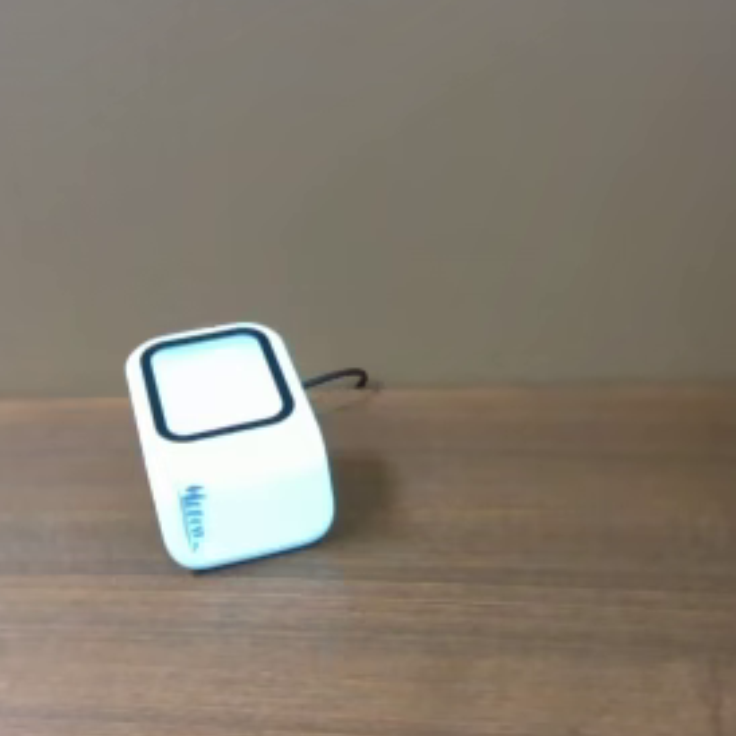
Q: Please check if the white cube scanner's width goes beyond 6 centimeters.
A: Yes.
